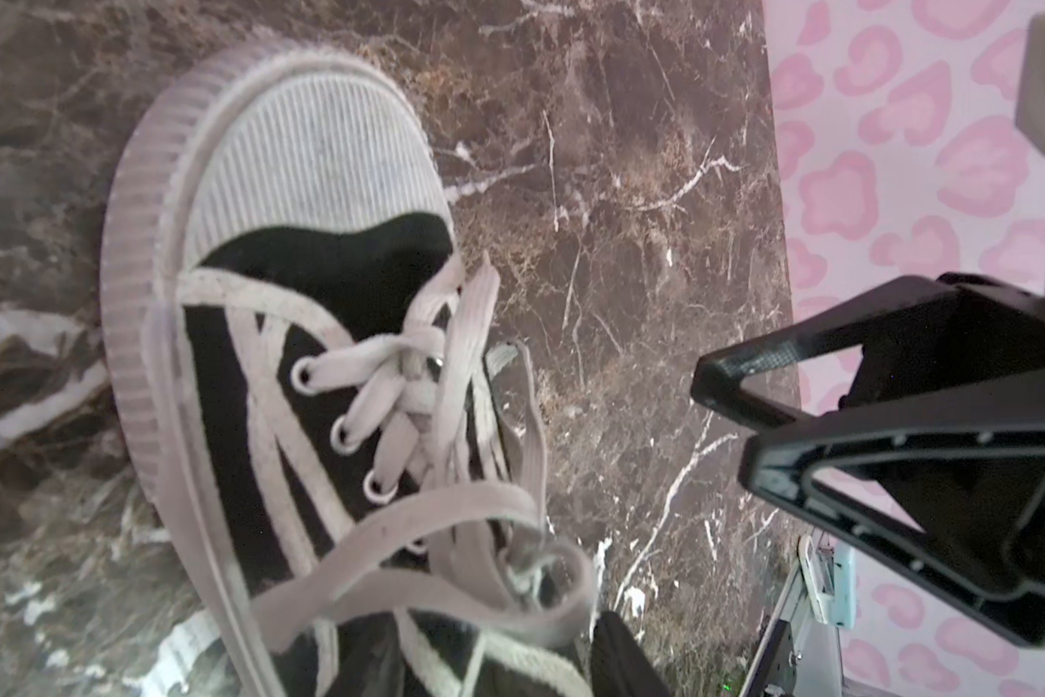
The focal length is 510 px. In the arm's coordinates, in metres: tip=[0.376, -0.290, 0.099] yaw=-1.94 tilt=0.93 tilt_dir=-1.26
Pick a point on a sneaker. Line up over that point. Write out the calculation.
Sneaker: pixel (340, 478)
Spot straight below the gripper: (417, 610)
Offset right in the image ≈ -0.006 m
Offset up in the image ≈ 0.024 m
Image right, in the arm's axes = (cos(yaw), sin(yaw)) = (cos(-1.94), sin(-1.94)) = (-0.361, -0.933)
Image up, in the arm's axes = (-sin(yaw), cos(yaw)) = (0.933, -0.361)
Move = offset right × image right + offset up × image up = -0.006 × (-0.361, -0.933) + 0.024 × (0.933, -0.361) = (0.025, -0.003) m
Goal = tip + move = (0.376, -0.290) + (0.025, -0.003) = (0.401, -0.293) m
Distance to move = √(0.025² + (-0.003)²) = 0.025 m
Lined up before the move (within 0.02 m)? 0.025 ≥ 0.02, so no
